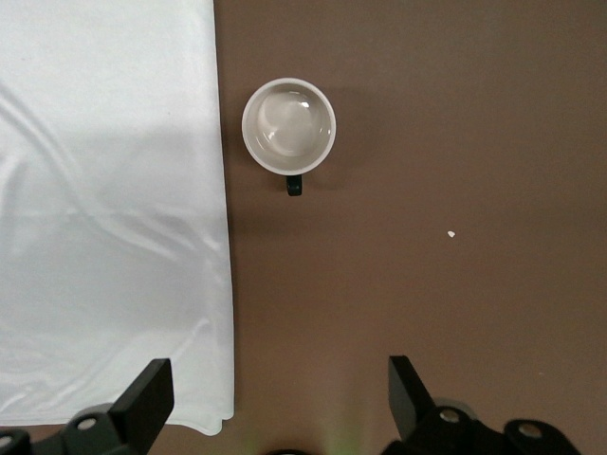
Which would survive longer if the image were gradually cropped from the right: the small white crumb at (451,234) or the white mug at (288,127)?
The white mug.
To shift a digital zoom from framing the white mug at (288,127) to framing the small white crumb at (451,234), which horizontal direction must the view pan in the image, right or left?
Right.
